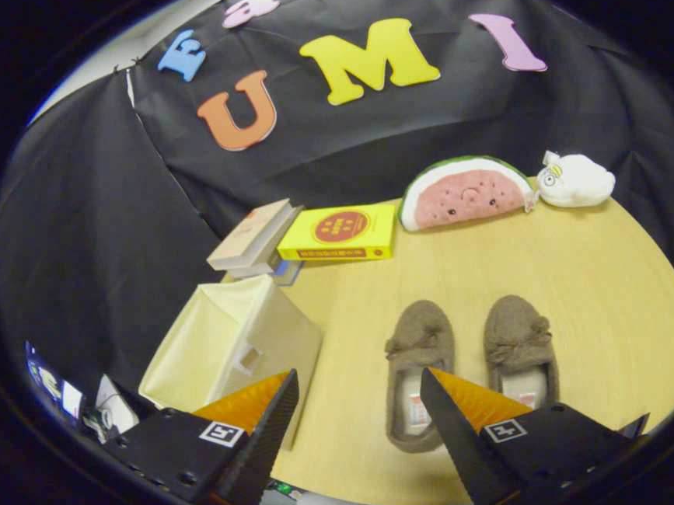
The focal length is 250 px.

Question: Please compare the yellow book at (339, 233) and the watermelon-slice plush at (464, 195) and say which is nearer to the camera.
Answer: watermelon-slice plush

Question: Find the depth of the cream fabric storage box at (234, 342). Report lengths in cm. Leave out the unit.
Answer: 24.9

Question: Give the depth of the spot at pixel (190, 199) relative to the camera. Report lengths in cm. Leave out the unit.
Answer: 101.9

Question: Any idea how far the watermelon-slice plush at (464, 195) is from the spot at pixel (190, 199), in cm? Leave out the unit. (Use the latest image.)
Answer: 111.9

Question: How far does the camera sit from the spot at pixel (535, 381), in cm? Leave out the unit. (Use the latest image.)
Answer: 17.1

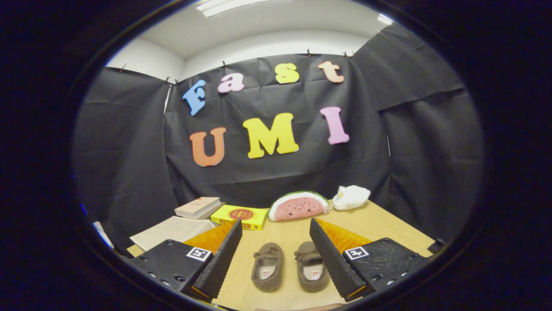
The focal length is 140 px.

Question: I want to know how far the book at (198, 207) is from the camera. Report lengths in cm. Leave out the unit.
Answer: 59.6

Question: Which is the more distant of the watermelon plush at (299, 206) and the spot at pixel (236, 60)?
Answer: spot at pixel (236, 60)

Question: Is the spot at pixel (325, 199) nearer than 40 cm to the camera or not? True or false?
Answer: false

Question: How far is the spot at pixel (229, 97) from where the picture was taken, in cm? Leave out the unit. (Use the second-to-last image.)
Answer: 71.9

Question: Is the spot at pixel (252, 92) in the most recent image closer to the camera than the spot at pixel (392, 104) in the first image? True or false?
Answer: false

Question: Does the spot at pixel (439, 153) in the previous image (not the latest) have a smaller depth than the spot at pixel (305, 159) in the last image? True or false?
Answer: true

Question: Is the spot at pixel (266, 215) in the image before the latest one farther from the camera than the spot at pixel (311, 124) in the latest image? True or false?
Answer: false

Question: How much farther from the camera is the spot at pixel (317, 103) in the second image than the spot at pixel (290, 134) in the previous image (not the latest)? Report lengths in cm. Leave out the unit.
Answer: 18.8

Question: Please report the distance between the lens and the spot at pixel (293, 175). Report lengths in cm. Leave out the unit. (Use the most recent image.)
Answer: 94.9

